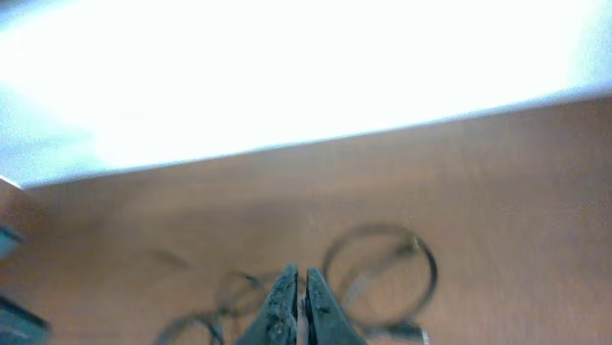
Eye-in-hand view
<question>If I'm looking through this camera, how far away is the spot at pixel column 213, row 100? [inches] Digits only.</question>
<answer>21</answer>
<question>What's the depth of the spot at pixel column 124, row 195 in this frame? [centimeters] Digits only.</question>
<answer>65</answer>
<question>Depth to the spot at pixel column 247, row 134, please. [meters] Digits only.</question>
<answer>0.59</answer>
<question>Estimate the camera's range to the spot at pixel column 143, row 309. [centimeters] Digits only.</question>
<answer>49</answer>
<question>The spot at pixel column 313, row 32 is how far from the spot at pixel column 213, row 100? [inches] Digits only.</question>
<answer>8</answer>
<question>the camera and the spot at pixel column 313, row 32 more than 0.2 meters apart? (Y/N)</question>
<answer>Y.</answer>
